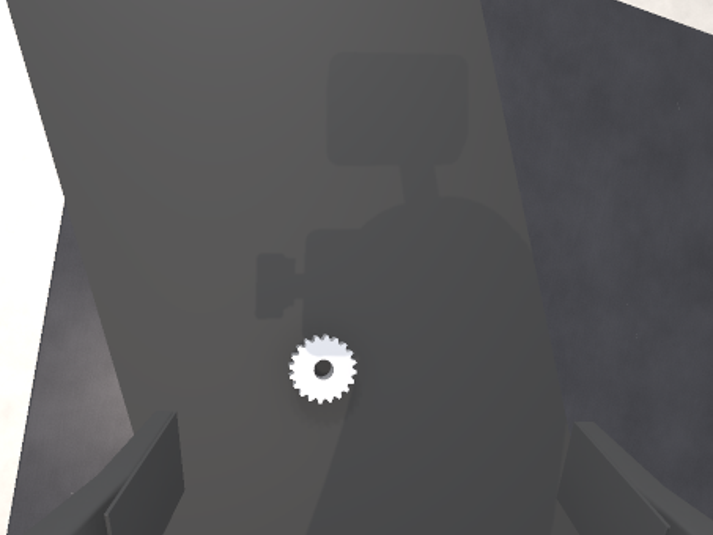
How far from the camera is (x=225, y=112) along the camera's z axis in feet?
0.947

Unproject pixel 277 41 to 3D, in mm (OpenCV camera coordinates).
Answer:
(-51, -142, 299)

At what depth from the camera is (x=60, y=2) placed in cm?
27.3

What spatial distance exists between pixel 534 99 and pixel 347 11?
14.7 cm

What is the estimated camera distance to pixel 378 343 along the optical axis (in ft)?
0.984

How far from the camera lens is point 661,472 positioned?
0.345m

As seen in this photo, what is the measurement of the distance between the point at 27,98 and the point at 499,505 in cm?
105.7

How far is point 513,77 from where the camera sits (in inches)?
13.25

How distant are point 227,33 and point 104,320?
0.194 m

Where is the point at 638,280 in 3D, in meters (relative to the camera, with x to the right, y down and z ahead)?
(0.220, 0.013, 0.350)

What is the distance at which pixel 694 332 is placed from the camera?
1.177ft

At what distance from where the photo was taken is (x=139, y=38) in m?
0.281

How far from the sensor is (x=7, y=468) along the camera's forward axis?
2.684 ft
